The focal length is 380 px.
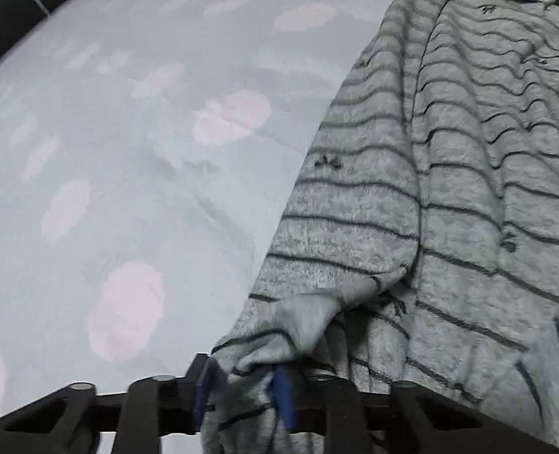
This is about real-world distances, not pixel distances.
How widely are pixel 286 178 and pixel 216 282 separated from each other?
0.086 m

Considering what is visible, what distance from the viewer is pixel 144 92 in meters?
0.390

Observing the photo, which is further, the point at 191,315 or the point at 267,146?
the point at 267,146

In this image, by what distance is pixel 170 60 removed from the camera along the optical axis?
414 millimetres

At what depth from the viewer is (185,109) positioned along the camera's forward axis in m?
0.344

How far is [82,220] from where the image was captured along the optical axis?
30.7 centimetres

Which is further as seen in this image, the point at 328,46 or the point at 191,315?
the point at 328,46

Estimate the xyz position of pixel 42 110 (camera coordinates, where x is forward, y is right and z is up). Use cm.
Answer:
(48.3, -35.6, 19.4)

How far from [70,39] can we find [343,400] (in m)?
0.854

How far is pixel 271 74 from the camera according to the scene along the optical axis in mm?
335

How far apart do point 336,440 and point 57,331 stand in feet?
0.860

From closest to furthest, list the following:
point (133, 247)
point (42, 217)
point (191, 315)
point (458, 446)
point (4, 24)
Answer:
point (458, 446) → point (191, 315) → point (133, 247) → point (42, 217) → point (4, 24)

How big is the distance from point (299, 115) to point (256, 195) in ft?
0.264

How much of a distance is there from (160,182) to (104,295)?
10.2 centimetres

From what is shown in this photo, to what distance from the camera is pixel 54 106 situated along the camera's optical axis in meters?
0.472

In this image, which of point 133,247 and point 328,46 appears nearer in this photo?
point 133,247

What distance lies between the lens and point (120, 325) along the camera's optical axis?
237 mm

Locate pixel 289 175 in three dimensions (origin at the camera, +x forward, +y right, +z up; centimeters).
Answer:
(26.3, 0.7, 3.6)

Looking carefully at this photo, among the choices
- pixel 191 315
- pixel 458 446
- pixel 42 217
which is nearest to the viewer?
pixel 458 446

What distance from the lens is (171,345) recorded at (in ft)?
0.717

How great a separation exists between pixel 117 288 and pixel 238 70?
0.238m

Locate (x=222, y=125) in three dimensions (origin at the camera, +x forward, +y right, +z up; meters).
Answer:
(0.314, -0.047, 0.088)

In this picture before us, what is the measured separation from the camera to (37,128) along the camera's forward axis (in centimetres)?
45.5
